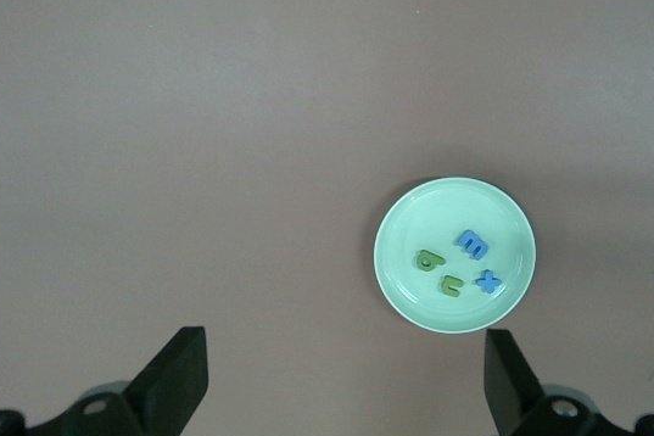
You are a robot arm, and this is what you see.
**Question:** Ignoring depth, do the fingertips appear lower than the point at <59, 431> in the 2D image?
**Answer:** No

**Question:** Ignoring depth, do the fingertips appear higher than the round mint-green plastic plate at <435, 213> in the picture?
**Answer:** No

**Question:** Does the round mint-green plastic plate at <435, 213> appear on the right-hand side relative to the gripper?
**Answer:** Yes

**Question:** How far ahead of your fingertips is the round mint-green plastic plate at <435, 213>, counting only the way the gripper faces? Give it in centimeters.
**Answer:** 43.6 cm

